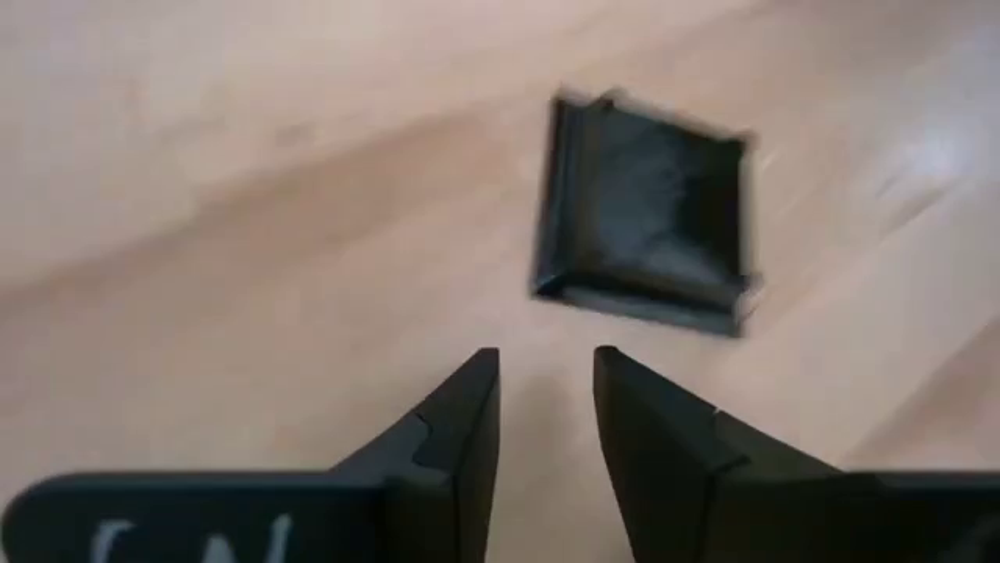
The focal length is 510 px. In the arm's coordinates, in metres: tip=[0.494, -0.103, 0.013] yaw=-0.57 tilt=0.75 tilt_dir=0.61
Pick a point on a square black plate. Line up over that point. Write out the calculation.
Square black plate: at (641, 224)
Where the gripper would land: (530, 382)
Offset right in the image ≈ 0.028 m
Offset up in the image ≈ 0.042 m
Image right, in the arm's axes = (cos(yaw), sin(yaw)) = (cos(-0.57), sin(-0.57)) = (0.842, -0.540)
Image up, in the arm's axes = (-sin(yaw), cos(yaw)) = (0.540, 0.842)
Move = offset right × image right + offset up × image up = 0.028 × (0.842, -0.540) + 0.042 × (0.540, 0.842) = (0.046, 0.020) m
Goal = tip + move = (0.494, -0.103) + (0.046, 0.020) = (0.540, -0.083) m
Length of the move = √(0.046² + 0.020²) = 0.050 m
Lined up before moving (within 0.02 m)? 0.050 ≥ 0.02, so no
